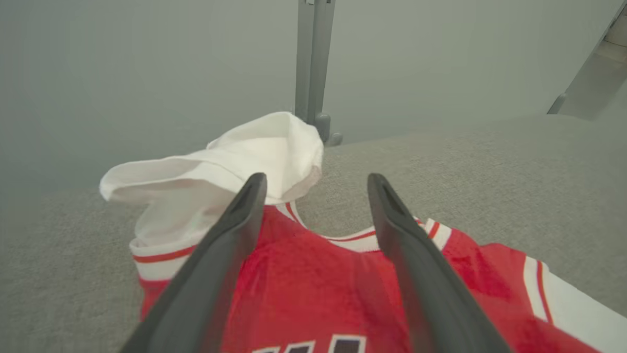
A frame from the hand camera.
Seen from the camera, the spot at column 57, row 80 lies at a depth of 331 millimetres.
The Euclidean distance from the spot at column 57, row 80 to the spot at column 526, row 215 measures 566 millimetres.
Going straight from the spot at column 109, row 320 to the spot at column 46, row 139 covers 429 millimetres.
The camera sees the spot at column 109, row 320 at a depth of 114 millimetres.
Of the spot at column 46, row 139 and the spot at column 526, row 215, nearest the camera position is the spot at column 526, row 215.
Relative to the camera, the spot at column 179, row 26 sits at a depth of 357 millimetres.
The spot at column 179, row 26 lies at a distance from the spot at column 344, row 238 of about 391 millimetres.
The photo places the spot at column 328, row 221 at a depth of 169 millimetres.
